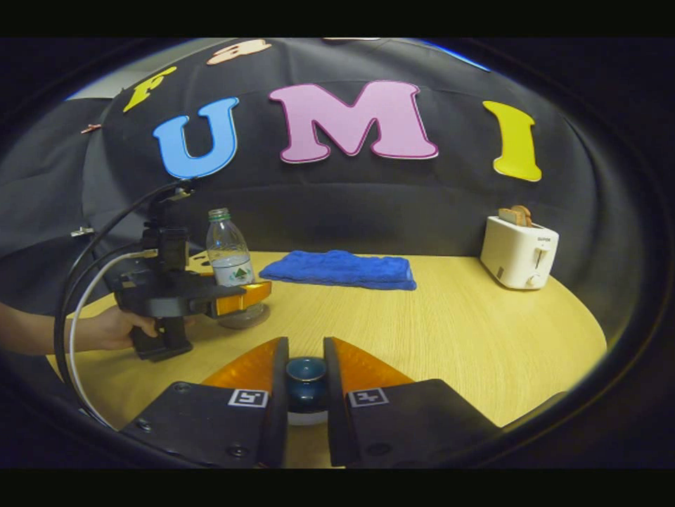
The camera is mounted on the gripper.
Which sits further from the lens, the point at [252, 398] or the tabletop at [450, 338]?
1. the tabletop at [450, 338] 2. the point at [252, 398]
1
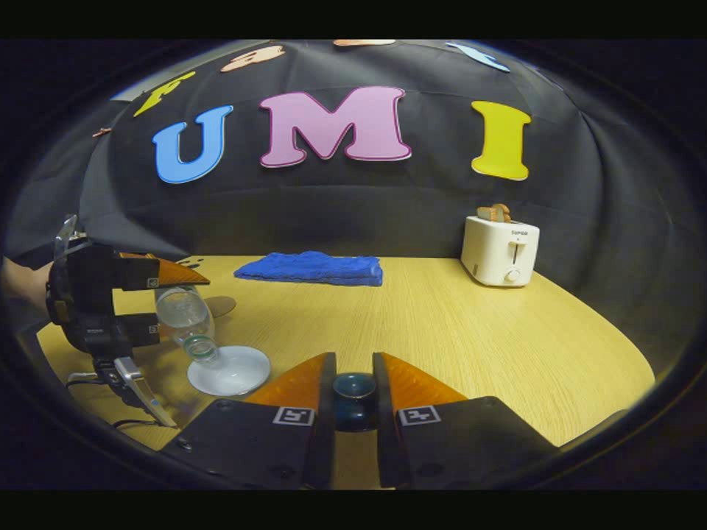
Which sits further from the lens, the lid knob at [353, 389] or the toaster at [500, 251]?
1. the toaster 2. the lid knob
1
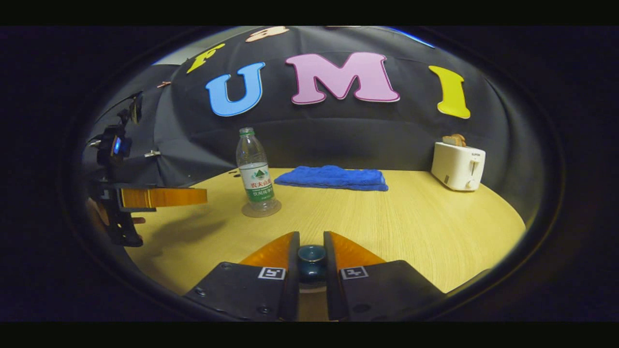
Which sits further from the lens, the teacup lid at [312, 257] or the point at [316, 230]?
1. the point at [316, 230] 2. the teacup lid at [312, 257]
1
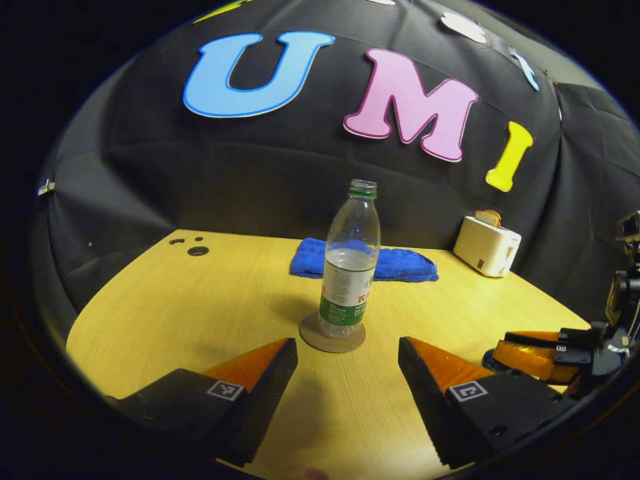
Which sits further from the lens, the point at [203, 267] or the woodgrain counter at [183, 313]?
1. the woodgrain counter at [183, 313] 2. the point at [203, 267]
2
